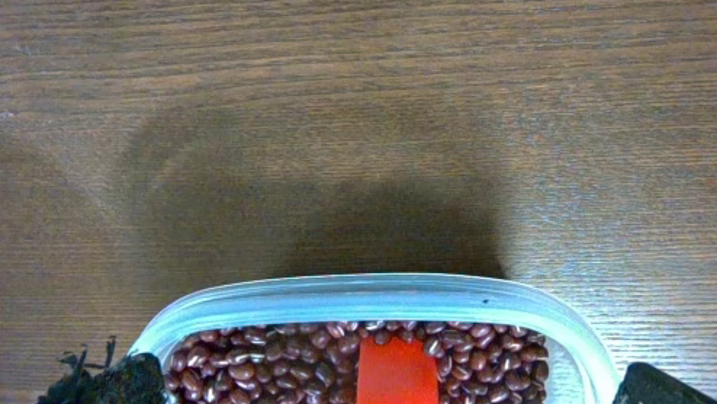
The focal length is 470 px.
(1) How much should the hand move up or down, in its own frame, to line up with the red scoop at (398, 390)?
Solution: down 53 millimeters
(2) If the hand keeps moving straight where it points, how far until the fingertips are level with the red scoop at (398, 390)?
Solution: 49 millimeters
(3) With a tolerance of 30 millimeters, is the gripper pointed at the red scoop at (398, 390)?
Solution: no
